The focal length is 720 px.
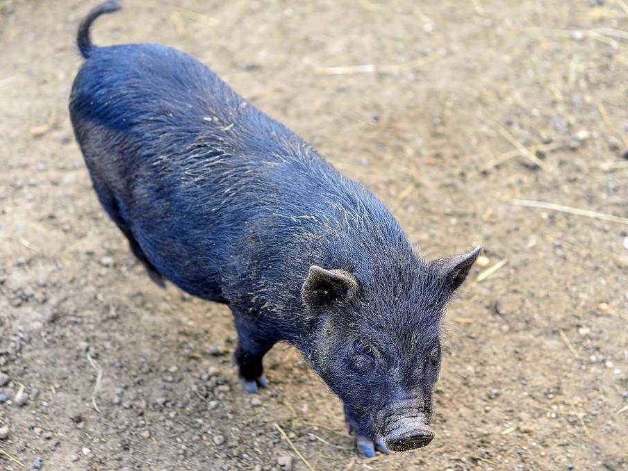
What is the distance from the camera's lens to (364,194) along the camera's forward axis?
3756 mm

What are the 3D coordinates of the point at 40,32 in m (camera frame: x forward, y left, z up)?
(6.75, 2.58, 1.91)

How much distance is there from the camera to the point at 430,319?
333cm

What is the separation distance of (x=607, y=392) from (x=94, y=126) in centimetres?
345

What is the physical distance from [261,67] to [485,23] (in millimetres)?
2239

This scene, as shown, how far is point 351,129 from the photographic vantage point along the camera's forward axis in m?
6.02

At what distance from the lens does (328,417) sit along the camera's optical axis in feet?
14.0

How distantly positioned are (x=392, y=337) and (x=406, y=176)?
2685 mm

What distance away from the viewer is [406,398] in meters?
3.19

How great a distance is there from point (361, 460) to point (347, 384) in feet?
2.83

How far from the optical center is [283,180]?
148 inches

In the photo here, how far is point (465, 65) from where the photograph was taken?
259 inches

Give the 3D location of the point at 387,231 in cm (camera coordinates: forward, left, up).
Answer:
(352, -36, 2)

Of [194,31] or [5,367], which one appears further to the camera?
[194,31]

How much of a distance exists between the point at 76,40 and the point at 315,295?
2473 mm

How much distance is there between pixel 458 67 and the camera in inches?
259

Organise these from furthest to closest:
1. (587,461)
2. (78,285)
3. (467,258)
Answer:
(78,285)
(587,461)
(467,258)

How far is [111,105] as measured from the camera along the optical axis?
4.11m

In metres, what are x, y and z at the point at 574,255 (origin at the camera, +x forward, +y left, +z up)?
(5.20, -1.87, -0.14)

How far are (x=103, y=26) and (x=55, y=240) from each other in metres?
2.66

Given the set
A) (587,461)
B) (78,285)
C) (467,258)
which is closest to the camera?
(467,258)

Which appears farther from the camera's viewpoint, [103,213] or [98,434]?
[103,213]

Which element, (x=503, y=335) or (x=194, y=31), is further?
(x=194, y=31)
